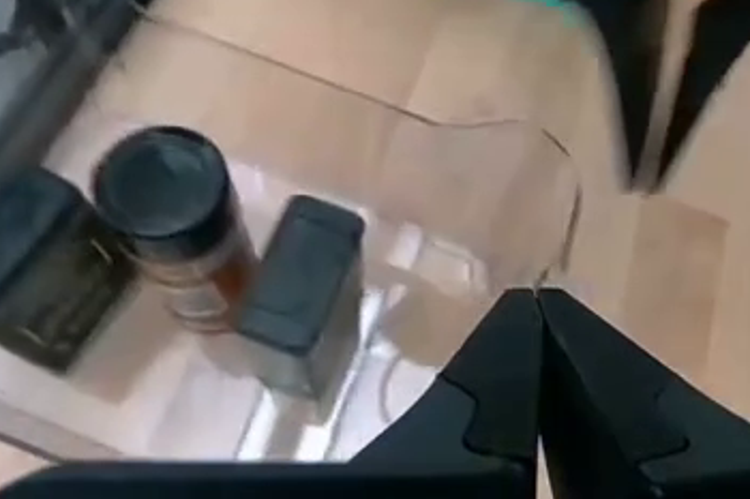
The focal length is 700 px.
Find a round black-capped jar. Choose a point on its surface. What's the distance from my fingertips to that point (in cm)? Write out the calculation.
Where the fingertips would meet: pixel (530, 331), depth ~ 11.0 cm
Round black-capped jar: pixel (168, 204), depth ~ 22.9 cm
Ahead = object depth - fingertip depth = 22.9 - 11.0 = 11.9 cm
Right of the fingertips ~ -10.9 cm
Down from the fingertips ~ -2.1 cm
Distance = sqrt(ahead**2 + right**2 + down**2) = sqrt(11.9**2 + (-10.9)**2 + (-2.1)**2) = 16.3 cm
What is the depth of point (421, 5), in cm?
42.4
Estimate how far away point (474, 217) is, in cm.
36.6
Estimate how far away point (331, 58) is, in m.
0.397
